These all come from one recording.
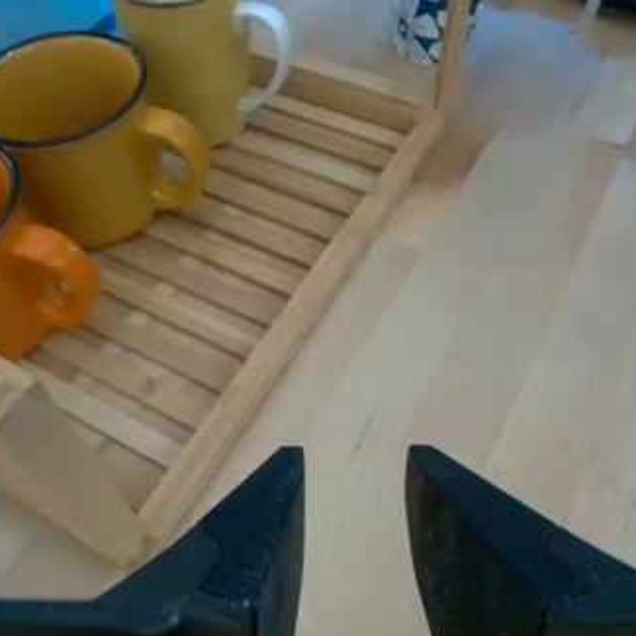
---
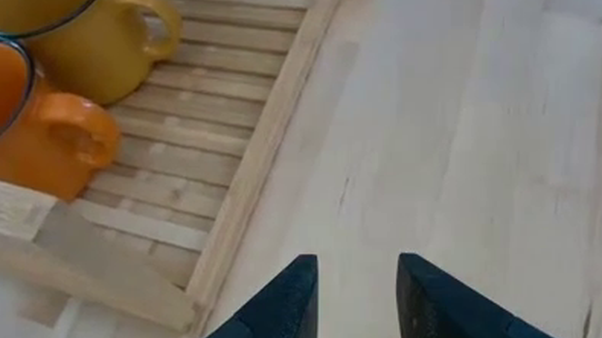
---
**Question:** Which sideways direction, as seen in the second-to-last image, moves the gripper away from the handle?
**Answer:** right

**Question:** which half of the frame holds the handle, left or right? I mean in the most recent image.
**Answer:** left

